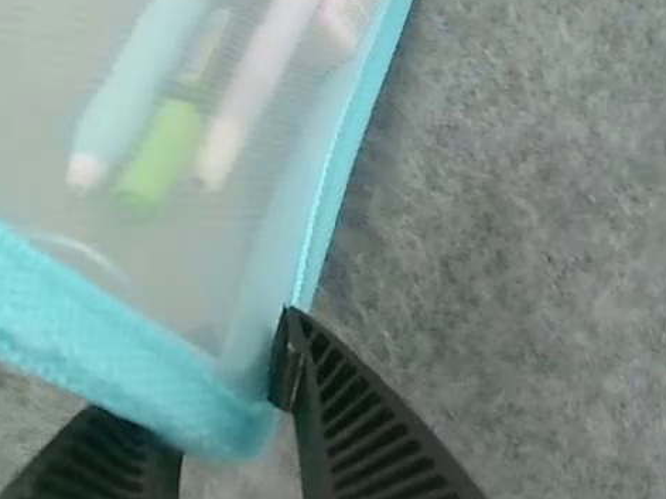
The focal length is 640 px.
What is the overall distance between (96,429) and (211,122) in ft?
0.340

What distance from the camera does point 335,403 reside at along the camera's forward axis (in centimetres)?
11.1

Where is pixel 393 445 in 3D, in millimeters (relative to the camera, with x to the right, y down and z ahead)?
(9, 30, 99)

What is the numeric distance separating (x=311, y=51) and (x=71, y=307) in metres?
0.122

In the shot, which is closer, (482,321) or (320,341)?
(320,341)

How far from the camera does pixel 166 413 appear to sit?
0.339 ft

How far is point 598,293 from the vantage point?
0.249m

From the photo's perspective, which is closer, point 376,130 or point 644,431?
point 376,130

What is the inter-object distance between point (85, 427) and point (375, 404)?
4.7cm

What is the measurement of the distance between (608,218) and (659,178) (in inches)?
1.16

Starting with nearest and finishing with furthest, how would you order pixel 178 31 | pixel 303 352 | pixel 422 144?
pixel 303 352, pixel 178 31, pixel 422 144

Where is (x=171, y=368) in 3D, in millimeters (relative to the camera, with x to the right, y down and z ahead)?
(-27, 20, 107)

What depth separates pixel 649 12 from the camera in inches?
10.20

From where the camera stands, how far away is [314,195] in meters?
0.188

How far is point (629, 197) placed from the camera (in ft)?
0.836

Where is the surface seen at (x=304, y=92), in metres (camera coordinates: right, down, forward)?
(-0.009, -0.047, 0.191)

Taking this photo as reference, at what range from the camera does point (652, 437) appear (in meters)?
0.257

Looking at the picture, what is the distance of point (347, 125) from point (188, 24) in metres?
0.054

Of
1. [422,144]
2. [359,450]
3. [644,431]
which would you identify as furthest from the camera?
[644,431]

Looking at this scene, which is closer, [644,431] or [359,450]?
[359,450]

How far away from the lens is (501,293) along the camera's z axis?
0.771ft

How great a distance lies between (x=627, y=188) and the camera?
0.254 meters
